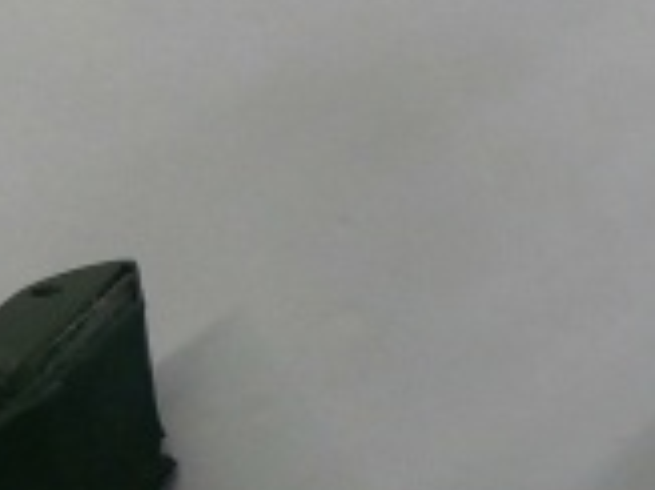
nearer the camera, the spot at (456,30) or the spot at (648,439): The spot at (648,439).
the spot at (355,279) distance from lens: 112 mm.
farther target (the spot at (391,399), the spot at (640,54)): The spot at (640,54).
